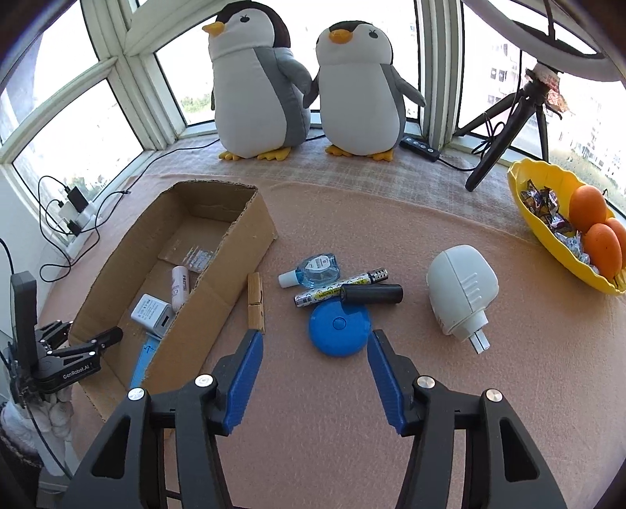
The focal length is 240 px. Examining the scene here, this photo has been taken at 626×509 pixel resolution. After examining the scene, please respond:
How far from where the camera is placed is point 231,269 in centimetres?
20.1

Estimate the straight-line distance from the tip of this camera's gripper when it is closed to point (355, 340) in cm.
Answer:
5.8

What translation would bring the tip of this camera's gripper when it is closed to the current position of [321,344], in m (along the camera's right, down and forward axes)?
(0.004, 0.019, 0.051)

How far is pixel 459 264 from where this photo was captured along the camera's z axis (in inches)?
5.96

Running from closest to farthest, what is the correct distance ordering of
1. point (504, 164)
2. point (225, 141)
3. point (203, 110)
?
1. point (504, 164)
2. point (225, 141)
3. point (203, 110)

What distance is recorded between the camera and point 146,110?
0.447 m

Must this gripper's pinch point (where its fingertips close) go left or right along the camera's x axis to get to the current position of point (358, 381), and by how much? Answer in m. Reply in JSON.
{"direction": "right", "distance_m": 0.033}

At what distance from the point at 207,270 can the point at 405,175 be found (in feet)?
0.897

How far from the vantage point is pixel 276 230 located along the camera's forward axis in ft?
0.854

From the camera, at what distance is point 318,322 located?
0.189m

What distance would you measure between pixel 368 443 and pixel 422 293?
0.135 metres

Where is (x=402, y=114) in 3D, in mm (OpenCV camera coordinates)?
(121, -218, 266)

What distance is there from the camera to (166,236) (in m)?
0.288

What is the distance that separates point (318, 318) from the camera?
191 mm

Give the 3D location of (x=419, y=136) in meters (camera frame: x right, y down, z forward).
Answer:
(0.176, -0.226, 0.330)

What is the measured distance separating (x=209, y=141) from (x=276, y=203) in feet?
1.194

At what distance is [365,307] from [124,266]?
287 mm

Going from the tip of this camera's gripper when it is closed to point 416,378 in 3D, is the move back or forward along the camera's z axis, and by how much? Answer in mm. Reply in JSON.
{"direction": "back", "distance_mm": 55}

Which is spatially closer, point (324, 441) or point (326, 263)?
point (324, 441)

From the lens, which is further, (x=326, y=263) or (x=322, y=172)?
(x=322, y=172)

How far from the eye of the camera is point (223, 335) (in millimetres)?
210

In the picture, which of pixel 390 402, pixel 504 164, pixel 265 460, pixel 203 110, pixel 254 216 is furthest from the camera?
pixel 203 110

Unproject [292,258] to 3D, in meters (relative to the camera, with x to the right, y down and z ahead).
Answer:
(-0.022, -0.014, 0.245)

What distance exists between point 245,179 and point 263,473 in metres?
0.373

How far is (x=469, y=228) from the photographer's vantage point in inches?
8.95

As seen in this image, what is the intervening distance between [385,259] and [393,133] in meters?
0.193
